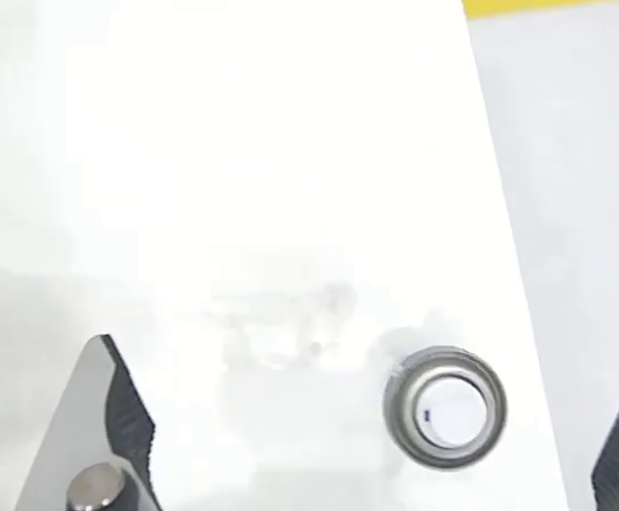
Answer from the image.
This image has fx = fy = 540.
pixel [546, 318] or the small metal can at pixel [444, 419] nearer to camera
The small metal can at pixel [444, 419]
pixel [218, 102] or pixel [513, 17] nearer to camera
Pixel [218, 102]
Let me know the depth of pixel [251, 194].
0.298 m
